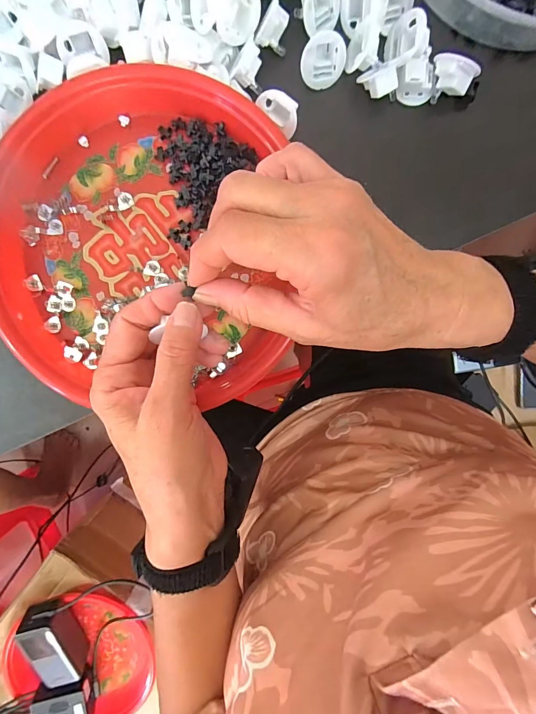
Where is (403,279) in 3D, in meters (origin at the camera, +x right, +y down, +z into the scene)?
(0.060, -0.035, 0.155)

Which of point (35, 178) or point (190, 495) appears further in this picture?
point (35, 178)

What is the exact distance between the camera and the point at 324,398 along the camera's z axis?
1.224 feet

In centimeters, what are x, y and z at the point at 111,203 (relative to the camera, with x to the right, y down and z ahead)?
(-12.0, -11.7, 26.7)

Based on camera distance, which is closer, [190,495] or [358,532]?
[190,495]

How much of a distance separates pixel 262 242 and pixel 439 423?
9.82 inches

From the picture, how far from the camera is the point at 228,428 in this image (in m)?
0.547

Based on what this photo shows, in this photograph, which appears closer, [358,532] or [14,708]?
[358,532]

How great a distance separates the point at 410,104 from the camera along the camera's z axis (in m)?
0.267

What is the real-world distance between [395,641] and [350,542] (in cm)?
6.7

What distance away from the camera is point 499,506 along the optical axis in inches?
7.73

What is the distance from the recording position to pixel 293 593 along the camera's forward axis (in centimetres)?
22.3

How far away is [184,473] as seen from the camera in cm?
17.8

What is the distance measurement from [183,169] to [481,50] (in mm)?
249

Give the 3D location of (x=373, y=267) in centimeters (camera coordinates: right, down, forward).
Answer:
(4.3, -3.7, 14.3)

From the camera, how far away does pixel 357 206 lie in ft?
0.462

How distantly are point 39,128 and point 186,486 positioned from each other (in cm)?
27.2

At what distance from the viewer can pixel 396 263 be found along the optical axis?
0.495ft

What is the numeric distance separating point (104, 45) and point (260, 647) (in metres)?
0.414

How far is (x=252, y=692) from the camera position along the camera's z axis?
191 millimetres

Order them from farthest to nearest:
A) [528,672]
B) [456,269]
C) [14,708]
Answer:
[14,708] > [456,269] > [528,672]

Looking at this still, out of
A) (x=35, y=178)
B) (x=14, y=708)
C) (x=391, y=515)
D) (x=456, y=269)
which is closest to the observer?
(x=456, y=269)

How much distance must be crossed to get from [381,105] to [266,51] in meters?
0.095
